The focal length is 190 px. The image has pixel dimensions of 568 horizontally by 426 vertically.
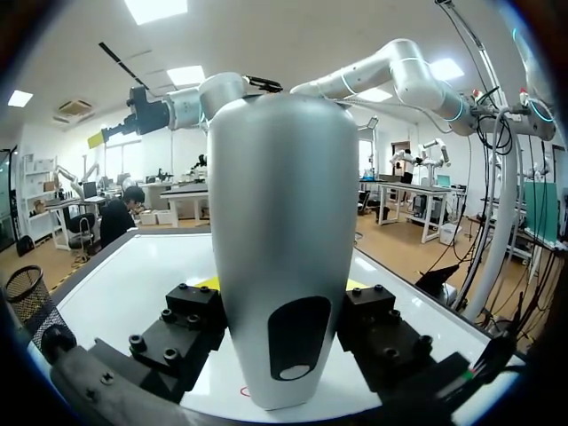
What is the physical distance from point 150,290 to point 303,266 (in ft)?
0.943

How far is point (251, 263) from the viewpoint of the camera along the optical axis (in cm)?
6.2

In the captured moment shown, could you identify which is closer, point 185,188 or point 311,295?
point 311,295

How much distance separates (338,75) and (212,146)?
57.9 centimetres

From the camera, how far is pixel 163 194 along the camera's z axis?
4.533 ft

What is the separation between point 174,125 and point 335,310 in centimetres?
44.4

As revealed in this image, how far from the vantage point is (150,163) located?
416.0cm

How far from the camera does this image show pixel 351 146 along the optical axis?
0.208 feet

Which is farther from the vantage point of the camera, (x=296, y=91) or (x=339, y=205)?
(x=296, y=91)

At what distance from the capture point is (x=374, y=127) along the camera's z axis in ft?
12.611

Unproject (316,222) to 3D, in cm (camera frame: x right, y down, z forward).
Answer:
(1.1, 0.5, 6.1)

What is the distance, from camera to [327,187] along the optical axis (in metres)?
0.060

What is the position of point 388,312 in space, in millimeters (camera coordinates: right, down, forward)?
(49, 49, 67)

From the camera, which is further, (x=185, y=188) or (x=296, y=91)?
(x=185, y=188)

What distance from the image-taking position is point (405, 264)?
162.5cm

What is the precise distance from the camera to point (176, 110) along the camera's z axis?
0.318 metres

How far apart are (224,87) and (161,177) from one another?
4.360 metres

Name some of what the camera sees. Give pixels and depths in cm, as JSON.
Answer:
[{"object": "probe", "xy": [282, 223], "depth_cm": 5.9}]
